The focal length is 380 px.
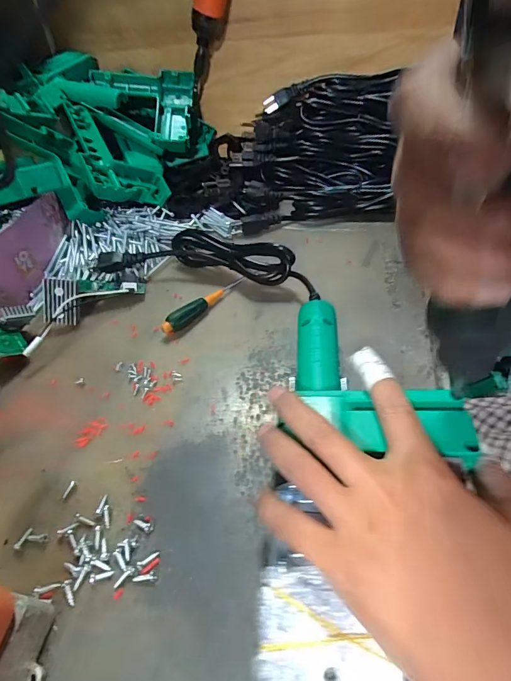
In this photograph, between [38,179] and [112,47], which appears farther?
[112,47]

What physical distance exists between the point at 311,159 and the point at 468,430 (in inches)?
18.11

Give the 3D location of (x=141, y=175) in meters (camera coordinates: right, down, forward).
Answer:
(-0.163, -0.238, 0.542)

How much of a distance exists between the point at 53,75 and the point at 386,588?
70.7cm

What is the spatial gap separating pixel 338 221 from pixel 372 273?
115 millimetres

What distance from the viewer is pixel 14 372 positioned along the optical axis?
0.358 meters

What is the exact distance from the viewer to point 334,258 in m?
0.433

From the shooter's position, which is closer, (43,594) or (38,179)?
(43,594)

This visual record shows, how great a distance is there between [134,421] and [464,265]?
0.849 ft

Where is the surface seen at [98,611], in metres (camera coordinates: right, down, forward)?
(-0.090, 0.155, 0.216)

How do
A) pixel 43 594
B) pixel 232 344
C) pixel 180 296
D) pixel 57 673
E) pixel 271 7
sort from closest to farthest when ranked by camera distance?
pixel 57 673, pixel 43 594, pixel 232 344, pixel 180 296, pixel 271 7

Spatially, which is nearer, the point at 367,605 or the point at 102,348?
the point at 367,605

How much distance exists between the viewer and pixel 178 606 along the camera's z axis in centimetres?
21.6

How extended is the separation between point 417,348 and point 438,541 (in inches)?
7.69

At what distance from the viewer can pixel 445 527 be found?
15.7 cm

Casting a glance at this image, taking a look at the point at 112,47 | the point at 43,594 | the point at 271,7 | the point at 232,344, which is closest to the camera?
the point at 43,594

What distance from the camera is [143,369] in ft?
1.113

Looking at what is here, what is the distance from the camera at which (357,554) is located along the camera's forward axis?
0.542 ft

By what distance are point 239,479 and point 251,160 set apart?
0.466 metres

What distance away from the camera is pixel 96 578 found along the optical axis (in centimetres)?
22.5

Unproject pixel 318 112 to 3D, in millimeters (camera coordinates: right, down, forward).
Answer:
(88, -317, 524)

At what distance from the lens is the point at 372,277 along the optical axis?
1.318ft

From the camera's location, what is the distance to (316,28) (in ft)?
1.655
